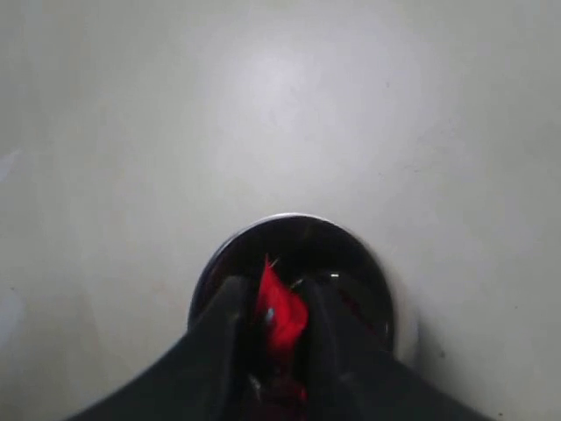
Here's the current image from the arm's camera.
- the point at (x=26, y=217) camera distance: 28.9 centimetres.
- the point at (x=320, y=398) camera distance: 8.4 centimetres.
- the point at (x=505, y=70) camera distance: 21.6 centimetres.
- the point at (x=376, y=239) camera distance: 20.8 centimetres.
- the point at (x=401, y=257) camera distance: 20.2 centimetres.
